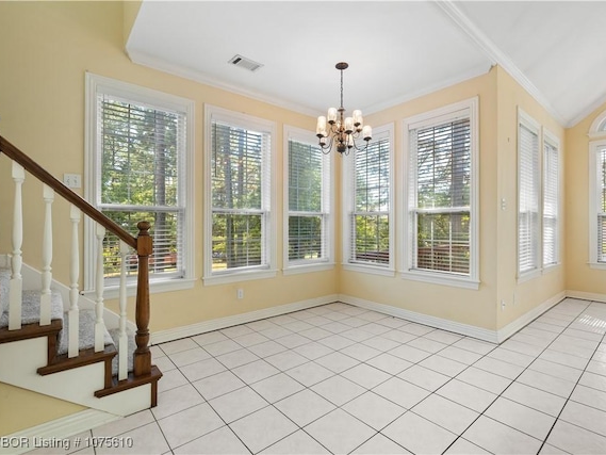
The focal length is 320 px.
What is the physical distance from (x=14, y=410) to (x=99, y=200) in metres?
1.76

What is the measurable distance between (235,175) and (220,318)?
171cm

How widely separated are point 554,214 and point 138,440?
5873mm

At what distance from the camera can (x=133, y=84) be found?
10.5 feet

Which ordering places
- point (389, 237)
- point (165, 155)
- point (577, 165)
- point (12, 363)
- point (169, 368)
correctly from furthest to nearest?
1. point (577, 165)
2. point (389, 237)
3. point (165, 155)
4. point (169, 368)
5. point (12, 363)

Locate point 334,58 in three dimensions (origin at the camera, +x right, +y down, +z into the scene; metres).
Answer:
(0.33, -1.72, 3.28)

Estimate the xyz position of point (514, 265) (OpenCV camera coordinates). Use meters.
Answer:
(2.44, 0.44, 3.68)

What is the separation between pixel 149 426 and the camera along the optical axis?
78.1 inches

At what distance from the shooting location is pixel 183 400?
89.2 inches

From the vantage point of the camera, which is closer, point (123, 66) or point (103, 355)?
point (103, 355)

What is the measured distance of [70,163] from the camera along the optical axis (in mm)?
2886

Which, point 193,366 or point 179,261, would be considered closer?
point 193,366

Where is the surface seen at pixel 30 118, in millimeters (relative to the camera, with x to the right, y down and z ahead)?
(-2259, -901, 2711)

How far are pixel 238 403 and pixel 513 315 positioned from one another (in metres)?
3.21

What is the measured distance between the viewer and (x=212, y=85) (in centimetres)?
372

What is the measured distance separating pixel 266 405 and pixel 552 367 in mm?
2453

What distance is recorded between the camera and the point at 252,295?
161 inches

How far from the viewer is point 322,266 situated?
4.87 metres

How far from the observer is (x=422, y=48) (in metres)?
3.09

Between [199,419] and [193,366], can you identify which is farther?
[193,366]

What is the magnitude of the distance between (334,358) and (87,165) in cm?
284

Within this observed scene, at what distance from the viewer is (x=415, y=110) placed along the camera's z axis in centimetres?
407

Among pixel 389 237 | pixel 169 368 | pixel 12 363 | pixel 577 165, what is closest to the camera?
pixel 12 363
